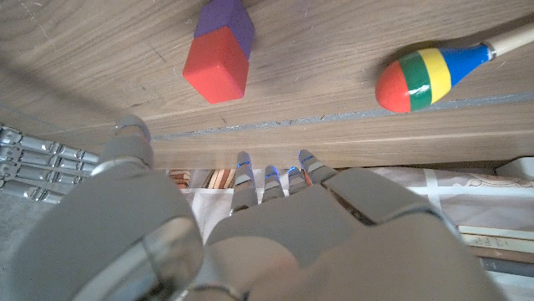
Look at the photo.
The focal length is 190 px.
Check whether the width of the red block near x=218, y=71 is under 1 inch.
No.

Which is at a greater distance from the camera, the red block near x=218, y=71 or the striped maraca?
striped maraca

How far is the red block near x=218, y=71 from the striped maraca near x=418, y=75, in inches?
7.5

From the camera, how far is the purple block near x=223, y=20, in inches?
6.3

